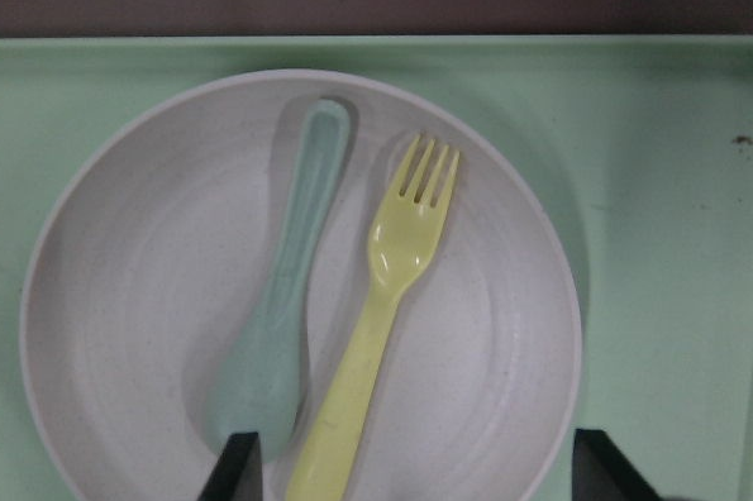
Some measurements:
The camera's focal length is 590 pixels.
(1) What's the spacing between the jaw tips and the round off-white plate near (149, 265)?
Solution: 124 mm
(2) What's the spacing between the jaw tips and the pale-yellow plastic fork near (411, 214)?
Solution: 90 mm
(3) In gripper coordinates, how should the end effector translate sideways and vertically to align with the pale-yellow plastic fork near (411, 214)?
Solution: right: 3 mm; up: 62 mm
